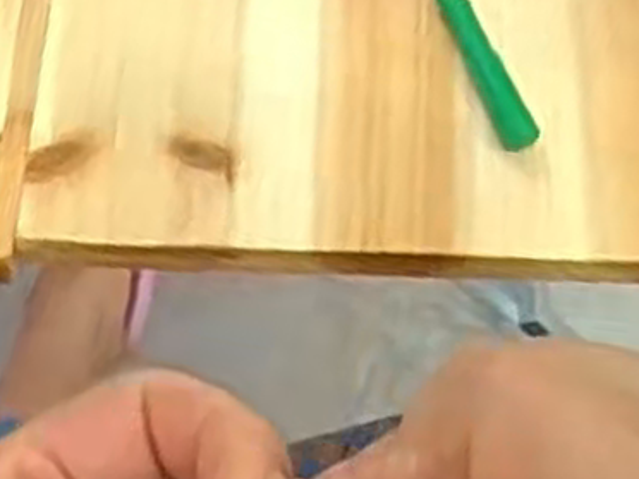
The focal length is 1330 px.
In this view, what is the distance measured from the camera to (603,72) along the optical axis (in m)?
0.34

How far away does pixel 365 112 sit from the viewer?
1.118 ft

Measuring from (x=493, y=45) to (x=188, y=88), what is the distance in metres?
0.08

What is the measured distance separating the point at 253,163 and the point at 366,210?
0.102 ft

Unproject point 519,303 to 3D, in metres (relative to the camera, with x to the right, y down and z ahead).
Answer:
(0.145, 0.046, 0.967)

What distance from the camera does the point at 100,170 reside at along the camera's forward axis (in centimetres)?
33.3

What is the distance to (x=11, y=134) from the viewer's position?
34.0 cm

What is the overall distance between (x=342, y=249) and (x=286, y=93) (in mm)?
45

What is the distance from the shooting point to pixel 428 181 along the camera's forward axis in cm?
33.3

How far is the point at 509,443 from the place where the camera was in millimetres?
189

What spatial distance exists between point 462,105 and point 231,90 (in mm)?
60

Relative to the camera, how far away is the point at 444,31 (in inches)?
13.74

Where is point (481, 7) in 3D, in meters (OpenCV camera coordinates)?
(0.043, -0.062, 0.349)

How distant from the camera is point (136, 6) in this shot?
35.3 cm

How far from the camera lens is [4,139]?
0.34 meters

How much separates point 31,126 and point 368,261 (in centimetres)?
9.2

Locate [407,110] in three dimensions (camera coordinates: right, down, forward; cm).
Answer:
(2.3, -3.3, 34.1)
